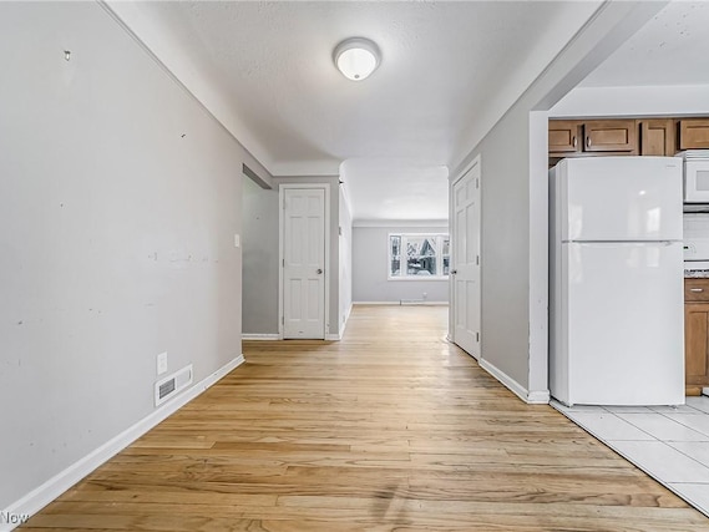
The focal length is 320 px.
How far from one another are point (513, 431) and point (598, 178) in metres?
1.70

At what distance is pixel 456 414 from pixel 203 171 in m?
2.51

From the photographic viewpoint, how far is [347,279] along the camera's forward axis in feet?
21.5

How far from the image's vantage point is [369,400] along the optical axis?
2.28m

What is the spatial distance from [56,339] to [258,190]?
342 centimetres

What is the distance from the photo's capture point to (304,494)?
1.31 m

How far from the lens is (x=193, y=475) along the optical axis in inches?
56.5

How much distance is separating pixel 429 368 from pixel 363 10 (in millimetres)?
2777

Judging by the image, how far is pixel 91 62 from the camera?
1.47 metres

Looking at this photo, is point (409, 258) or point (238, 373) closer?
point (238, 373)

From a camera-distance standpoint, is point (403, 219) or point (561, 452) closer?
point (561, 452)

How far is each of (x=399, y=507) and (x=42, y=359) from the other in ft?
4.81

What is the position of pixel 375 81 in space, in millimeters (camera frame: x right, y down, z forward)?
(160, -1380, 2412)

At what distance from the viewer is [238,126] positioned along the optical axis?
3.09 m

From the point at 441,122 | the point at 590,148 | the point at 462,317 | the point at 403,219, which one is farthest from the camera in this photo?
the point at 403,219

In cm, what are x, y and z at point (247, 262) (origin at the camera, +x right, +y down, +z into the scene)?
(-147, -5, 445)

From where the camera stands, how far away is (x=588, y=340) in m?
2.10

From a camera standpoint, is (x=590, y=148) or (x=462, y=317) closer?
(x=590, y=148)

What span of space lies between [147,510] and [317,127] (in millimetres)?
3095

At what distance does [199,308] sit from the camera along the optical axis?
2.43 meters

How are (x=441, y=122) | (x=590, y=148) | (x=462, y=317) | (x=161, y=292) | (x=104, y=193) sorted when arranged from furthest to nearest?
(x=462, y=317) > (x=441, y=122) > (x=590, y=148) > (x=161, y=292) > (x=104, y=193)

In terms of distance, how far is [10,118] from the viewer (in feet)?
3.72

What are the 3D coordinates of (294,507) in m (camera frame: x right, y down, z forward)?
(-0.23, 0.92, 1.23)
